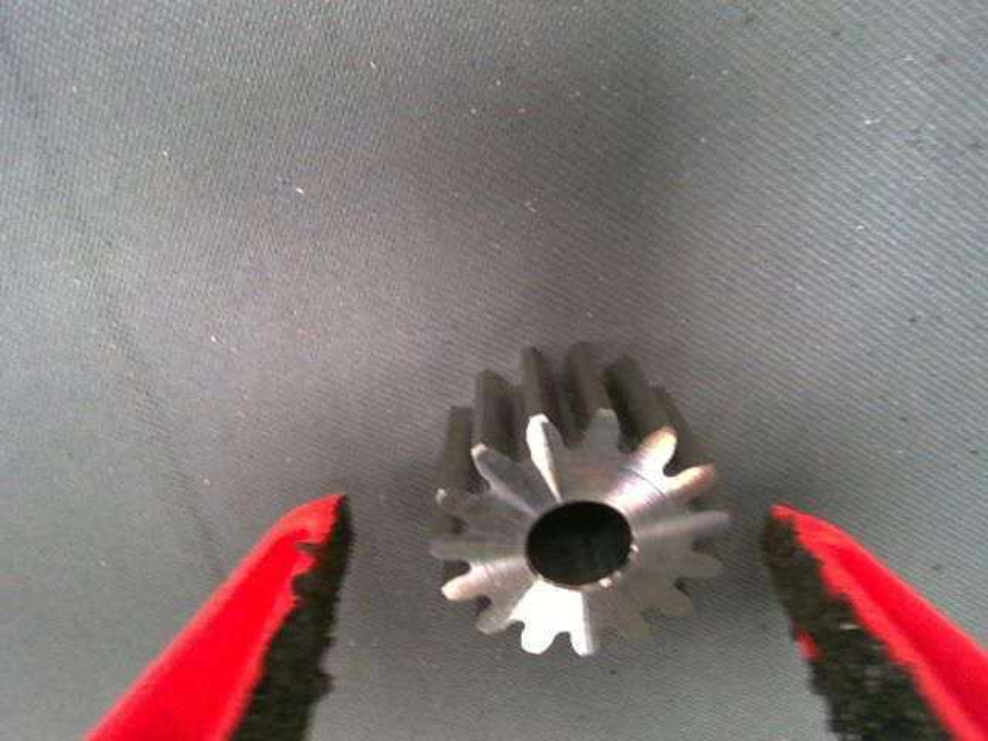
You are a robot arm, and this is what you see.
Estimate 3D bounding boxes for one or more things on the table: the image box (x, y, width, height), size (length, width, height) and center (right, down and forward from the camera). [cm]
- silver metal gear: [431, 344, 298, 312], [3.9, 3.8, 2.8], [1.2, 1.8, 9.5] cm

